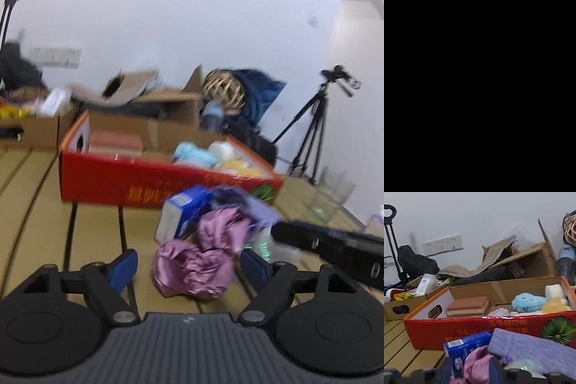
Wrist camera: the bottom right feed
How far is the purple towel at (x=536, y=349) from me, looking through this camera? Roughly is fine. Answer in a sentence.
Answer: I'd say 214 mm.
Which sits further from the lens, pixel (x=509, y=364) or pixel (x=410, y=208)? Answer in a sentence.
Answer: Pixel (x=410, y=208) is deeper.
Can you see whether the blue plush at (x=528, y=302) or the red box at (x=431, y=331) is farther from the camera? Answer in a sentence.
Answer: The blue plush is deeper.
Tell me the distance from the viewpoint to pixel (x=430, y=236). Roughly is fine. Answer in a sentence.
Answer: Pixel (x=430, y=236) sits about 1131 mm away.
Guess how far the pink cloth at (x=472, y=372) is from the lens. Roughly is fine. Answer in a sentence.
Answer: I'd estimate 208 mm.
How far off is pixel (x=442, y=212) from whoever took this picture? Roughly is fine. Tell me briefly.
Answer: Roughly 1069 mm.
